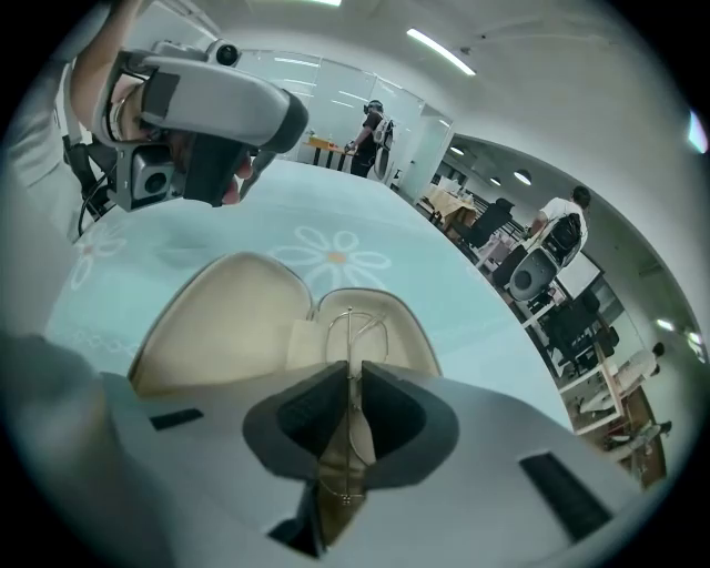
Distance, the spot at x=302, y=149 to the spot at x=442, y=318?
a. 78.2 inches
b. 147.3 inches

b. 147.3 inches

How far does the spot at x=224, y=333 lie from the point of view of this shot?
a. 7.0 inches
b. 4.0 inches
c. 12.3 inches
d. 2.3 inches

b. 4.0 inches

How far from the camera would you say the spot at x=385, y=307 is?
a. 2.7 inches
b. 5.5 inches
c. 1.4 inches

b. 5.5 inches

In this picture, how far from the camera is the spot at x=442, y=318?
a. 5.3 inches
b. 11.4 inches
c. 7.8 inches

c. 7.8 inches

So how far away from us is the spot at x=384, y=230 in this picture?
a. 12.9 inches
b. 26.2 inches

a. 12.9 inches

Which object, the spot at x=423, y=285 or the spot at x=302, y=149, has more distance to the camera?
a. the spot at x=302, y=149
b. the spot at x=423, y=285

a. the spot at x=302, y=149

